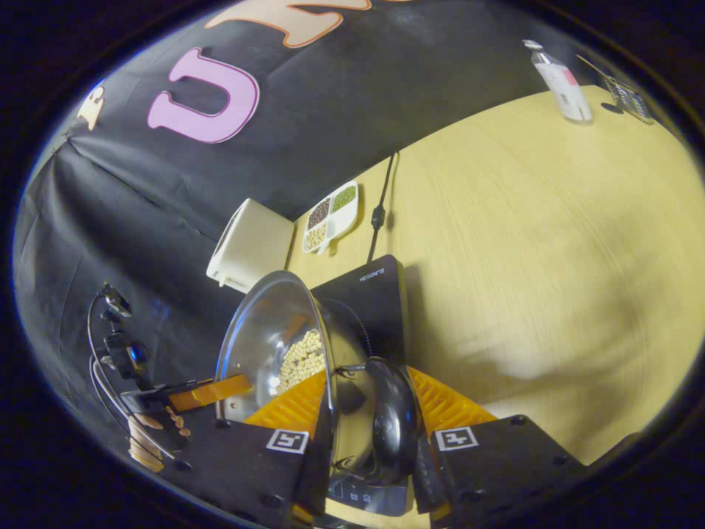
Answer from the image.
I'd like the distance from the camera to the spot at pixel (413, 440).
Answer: 67 millimetres
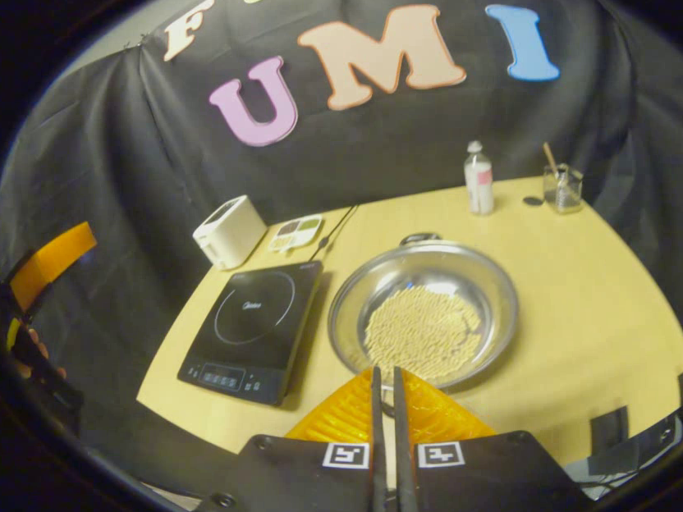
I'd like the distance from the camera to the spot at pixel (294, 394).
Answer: 372 millimetres
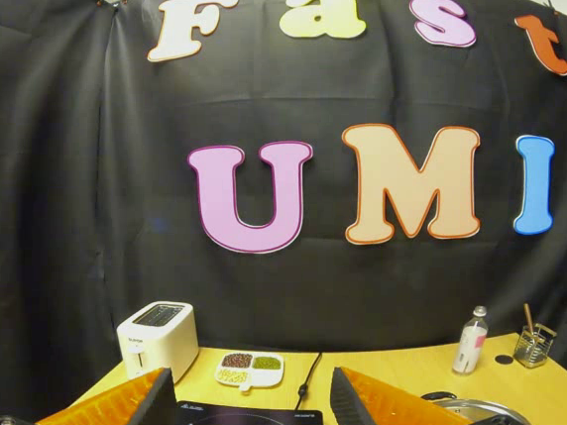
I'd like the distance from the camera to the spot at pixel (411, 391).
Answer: 531 millimetres
